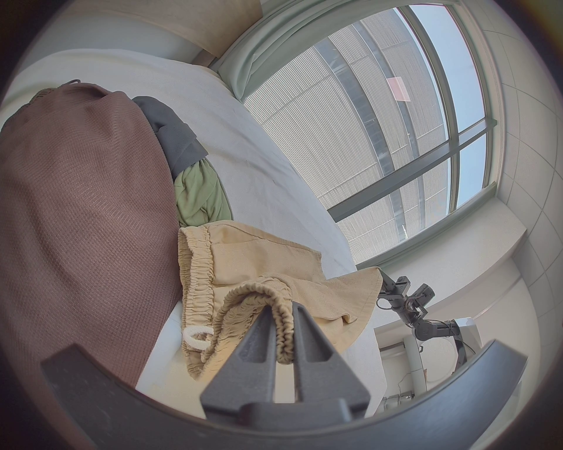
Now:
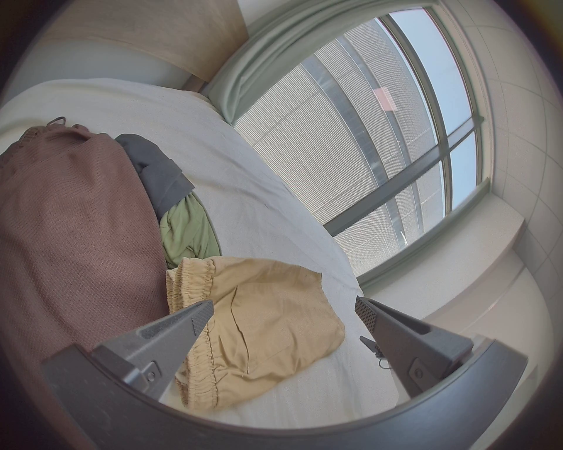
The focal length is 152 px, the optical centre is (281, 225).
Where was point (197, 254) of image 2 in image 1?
[210, 216]
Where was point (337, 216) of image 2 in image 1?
[339, 203]
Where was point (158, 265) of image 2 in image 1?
[170, 223]
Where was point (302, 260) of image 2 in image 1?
[306, 240]
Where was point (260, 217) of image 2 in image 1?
[268, 193]
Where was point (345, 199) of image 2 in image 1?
[350, 186]
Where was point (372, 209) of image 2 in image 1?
[376, 198]
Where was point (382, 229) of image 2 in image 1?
[384, 221]
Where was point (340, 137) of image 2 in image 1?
[350, 123]
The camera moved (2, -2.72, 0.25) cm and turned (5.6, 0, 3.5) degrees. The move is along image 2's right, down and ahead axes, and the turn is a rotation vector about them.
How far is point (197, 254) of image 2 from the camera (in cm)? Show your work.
Match in image 1: (210, 216)
Lens distortion: too large to triangulate
Estimated depth ≈ 19.2 cm
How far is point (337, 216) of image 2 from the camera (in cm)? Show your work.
Match in image 1: (339, 203)
Lens distortion: small
Corrected for the turn = (339, 203) rotated by (-5.6, 0, -3.5) degrees = (337, 215)
Shift in y = 215 - 216 = -1 px, too small to triangulate
Estimated depth ≈ 146.4 cm
